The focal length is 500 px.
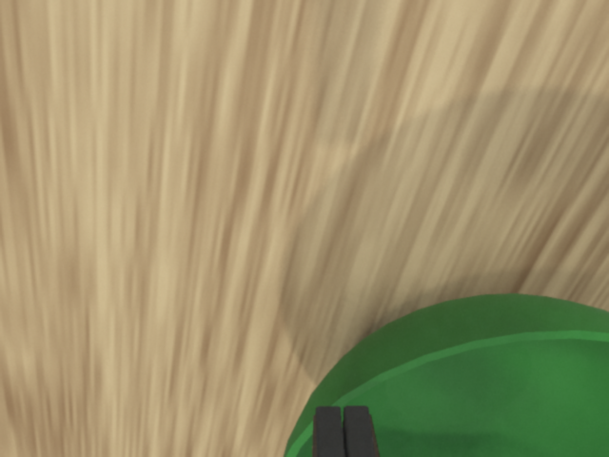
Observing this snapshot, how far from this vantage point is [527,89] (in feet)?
0.505

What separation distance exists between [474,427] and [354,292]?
0.099 metres

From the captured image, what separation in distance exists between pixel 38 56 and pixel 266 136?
69mm

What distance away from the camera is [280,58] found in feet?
0.482

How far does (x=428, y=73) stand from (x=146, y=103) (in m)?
0.086

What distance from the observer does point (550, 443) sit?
0.227m

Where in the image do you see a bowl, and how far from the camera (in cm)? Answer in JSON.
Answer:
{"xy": [478, 384], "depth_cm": 22.0}

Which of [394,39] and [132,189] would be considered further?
[132,189]

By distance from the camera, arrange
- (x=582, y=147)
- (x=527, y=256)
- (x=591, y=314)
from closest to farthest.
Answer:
1. (x=591, y=314)
2. (x=582, y=147)
3. (x=527, y=256)

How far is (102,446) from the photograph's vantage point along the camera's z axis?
24.3 cm

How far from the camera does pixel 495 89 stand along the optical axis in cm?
15.4

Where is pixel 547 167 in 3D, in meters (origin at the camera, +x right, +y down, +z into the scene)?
(0.081, -0.021, 0.168)

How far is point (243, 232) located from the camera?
17.9cm

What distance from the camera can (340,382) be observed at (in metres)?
0.153

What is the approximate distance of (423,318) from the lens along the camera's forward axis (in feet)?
0.514

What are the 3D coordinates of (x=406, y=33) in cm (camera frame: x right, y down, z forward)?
(2.9, -5.6, 14.4)

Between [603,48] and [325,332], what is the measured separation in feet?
0.451

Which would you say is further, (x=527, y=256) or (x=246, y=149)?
(x=527, y=256)
